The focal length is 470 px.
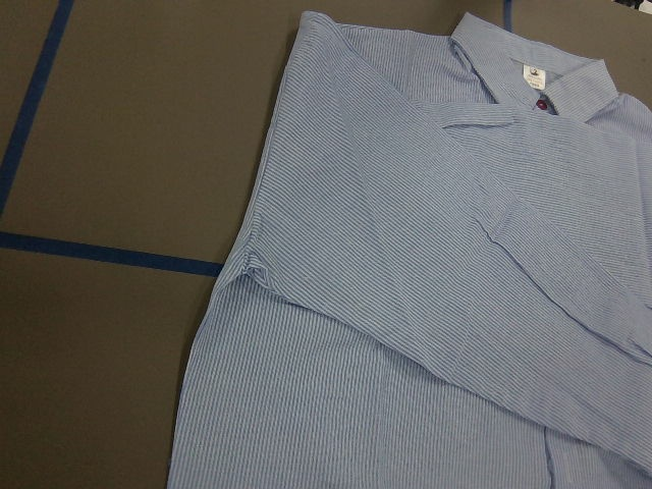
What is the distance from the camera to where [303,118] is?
380mm

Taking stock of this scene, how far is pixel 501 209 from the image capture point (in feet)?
1.329

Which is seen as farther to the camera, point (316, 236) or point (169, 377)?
point (316, 236)

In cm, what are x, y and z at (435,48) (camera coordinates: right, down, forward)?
(10.3, -18.9, 44.9)

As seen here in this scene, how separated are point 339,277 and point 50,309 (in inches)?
7.35

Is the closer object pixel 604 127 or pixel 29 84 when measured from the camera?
pixel 29 84

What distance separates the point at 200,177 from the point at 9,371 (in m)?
0.168

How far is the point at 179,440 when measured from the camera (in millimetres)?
282

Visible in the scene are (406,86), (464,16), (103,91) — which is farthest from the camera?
(464,16)

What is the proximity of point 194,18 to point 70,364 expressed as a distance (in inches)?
11.04

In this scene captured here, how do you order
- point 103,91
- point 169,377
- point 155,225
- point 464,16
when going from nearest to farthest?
point 169,377
point 155,225
point 103,91
point 464,16

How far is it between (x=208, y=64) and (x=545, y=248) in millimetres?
318

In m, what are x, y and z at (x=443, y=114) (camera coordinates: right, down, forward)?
(0.104, -0.118, 0.423)

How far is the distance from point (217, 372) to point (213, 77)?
226mm

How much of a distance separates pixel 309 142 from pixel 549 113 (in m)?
0.252

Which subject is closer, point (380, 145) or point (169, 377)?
point (169, 377)

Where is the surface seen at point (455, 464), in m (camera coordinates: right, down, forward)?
(0.088, 0.147, 0.321)

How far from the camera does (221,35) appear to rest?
0.389 metres

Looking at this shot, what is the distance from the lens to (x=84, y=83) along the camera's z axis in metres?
0.342

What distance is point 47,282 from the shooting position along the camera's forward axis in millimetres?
292

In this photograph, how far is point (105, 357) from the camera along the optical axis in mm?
288

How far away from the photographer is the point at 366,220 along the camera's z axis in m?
0.365

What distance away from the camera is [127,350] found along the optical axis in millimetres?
293
